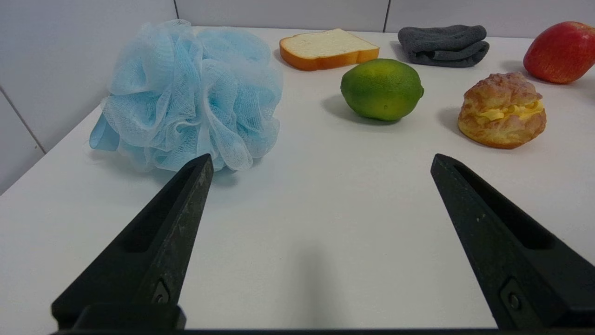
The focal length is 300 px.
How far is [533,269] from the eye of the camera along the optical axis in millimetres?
70

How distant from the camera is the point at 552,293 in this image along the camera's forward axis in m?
0.065

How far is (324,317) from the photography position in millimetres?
173

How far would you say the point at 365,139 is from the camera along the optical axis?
0.310 meters

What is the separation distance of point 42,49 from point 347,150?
30.8cm

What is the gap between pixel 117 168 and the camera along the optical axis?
10.59 inches

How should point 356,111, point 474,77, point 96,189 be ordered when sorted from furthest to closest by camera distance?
point 474,77 → point 356,111 → point 96,189

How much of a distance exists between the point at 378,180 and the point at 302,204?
0.073 m

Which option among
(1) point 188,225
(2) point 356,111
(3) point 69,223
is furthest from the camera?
(2) point 356,111

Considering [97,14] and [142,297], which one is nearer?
[142,297]

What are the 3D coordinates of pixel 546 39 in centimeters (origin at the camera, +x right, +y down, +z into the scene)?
(34.3, -17.8, 40.8)

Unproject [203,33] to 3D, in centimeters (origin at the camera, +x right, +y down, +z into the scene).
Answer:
(-7.3, -10.6, 23.3)

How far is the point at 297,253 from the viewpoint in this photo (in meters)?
0.206

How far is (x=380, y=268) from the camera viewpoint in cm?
19.8

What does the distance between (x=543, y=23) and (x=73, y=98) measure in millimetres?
778

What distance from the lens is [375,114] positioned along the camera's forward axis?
32.0 centimetres

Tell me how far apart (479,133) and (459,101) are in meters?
0.094

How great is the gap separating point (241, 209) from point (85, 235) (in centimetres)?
11.2

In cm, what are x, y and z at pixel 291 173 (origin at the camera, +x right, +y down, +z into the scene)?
(-0.5, 0.3, 26.8)

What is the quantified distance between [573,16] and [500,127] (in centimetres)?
48.0

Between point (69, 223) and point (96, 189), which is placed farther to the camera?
point (96, 189)

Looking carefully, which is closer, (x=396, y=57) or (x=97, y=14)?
(x=97, y=14)

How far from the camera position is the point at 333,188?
0.254 m
